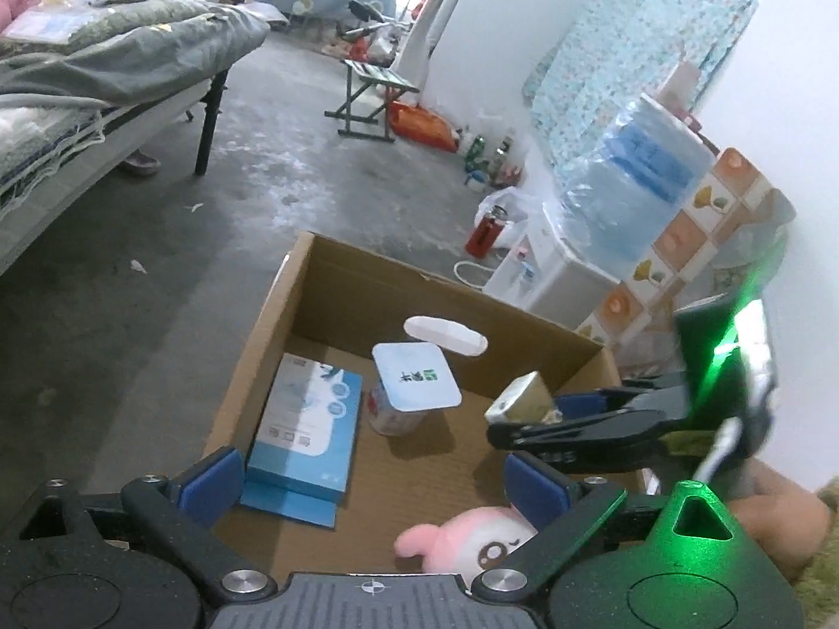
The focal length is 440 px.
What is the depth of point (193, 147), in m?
1.27
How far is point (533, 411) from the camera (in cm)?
27.2
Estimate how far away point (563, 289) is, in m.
0.94
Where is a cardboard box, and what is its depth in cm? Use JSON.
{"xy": [336, 300], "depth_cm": 33.9}
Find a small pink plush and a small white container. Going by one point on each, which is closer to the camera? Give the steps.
Small pink plush: at (476, 539), depth: about 24.2 cm
Small white container: at (417, 384), depth: about 31.9 cm
Comparison: 24.2 < 31.9
Answer: small pink plush
